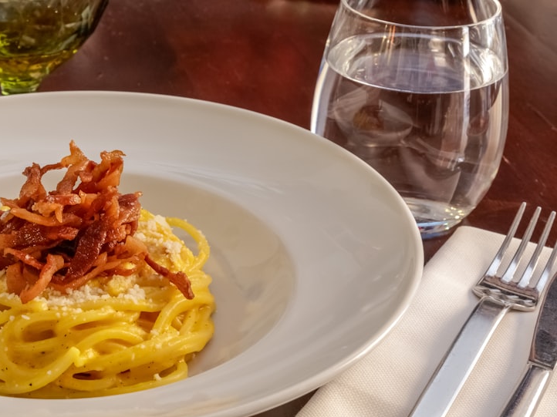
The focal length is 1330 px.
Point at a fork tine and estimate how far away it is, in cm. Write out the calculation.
Position in the image: (521, 247)
Edges: (504, 282), (540, 206)
Span in the image = √((540 − 504)² + (282 − 206)²) = 84 px
Real span ≈ 3.7 cm
Distance from the camera = focal length × real span ÷ span in the image = 1330 × 3.7 ÷ 84 = 58.6 cm
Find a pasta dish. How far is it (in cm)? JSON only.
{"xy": [71, 290], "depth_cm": 54.5}
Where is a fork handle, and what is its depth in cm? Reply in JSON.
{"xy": [427, 415], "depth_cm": 48.8}
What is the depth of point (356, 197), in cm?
56.5
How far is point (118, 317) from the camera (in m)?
0.555
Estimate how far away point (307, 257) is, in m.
0.556
